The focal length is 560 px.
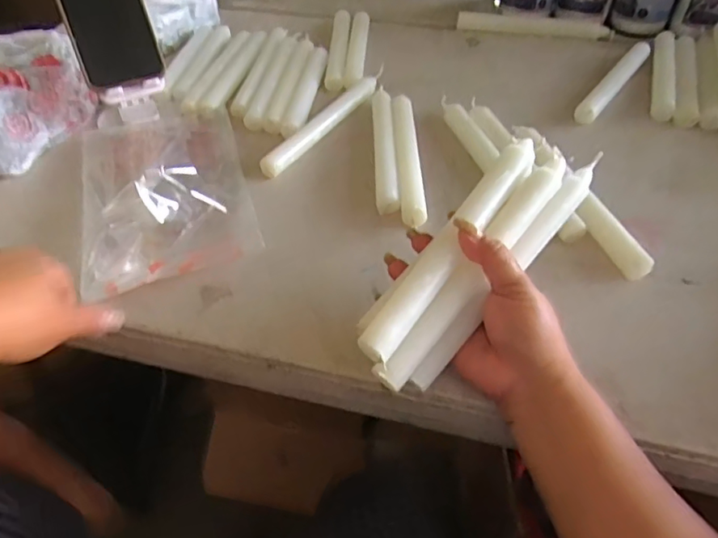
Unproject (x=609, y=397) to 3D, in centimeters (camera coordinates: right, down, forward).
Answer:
(17.4, 9.0, 39.8)

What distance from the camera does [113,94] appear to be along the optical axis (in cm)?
56.7

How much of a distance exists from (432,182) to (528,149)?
120mm

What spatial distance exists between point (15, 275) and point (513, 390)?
0.302 meters

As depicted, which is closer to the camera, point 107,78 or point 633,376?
point 633,376

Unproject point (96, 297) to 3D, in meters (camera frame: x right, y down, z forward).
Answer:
(-0.213, 0.023, 0.440)

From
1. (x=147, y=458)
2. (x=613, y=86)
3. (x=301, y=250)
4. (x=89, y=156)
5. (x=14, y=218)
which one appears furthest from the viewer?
(x=147, y=458)

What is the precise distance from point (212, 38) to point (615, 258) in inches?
24.33

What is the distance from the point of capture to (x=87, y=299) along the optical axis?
0.438 metres

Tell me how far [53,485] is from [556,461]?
0.515 meters

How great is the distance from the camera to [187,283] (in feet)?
1.484

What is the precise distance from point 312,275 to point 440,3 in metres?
0.647

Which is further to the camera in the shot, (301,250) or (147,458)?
(147,458)

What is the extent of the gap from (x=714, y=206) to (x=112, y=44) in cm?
60.5

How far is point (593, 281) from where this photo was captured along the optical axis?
0.459m

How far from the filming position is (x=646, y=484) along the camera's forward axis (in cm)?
32.2

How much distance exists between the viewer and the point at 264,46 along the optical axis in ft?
2.451

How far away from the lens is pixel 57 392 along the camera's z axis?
995 mm

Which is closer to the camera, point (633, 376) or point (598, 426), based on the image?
point (598, 426)

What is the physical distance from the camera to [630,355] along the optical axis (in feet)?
1.364

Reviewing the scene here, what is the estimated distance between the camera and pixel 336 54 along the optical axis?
0.715 meters

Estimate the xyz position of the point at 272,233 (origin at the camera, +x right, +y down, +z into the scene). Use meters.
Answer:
(-0.076, -0.031, 0.482)

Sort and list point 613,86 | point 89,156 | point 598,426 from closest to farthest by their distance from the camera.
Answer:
point 598,426
point 89,156
point 613,86
